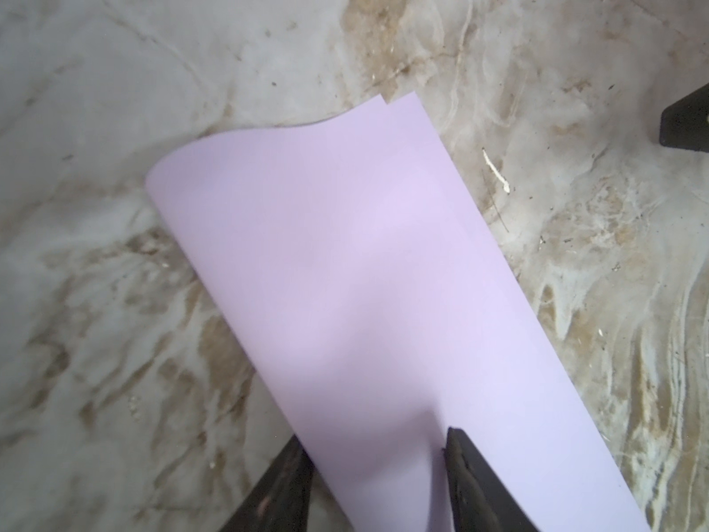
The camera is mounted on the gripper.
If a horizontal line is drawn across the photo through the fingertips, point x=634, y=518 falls below it.
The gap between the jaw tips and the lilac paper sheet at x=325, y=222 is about 7.1 centimeters.
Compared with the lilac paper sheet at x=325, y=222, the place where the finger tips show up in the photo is lower.
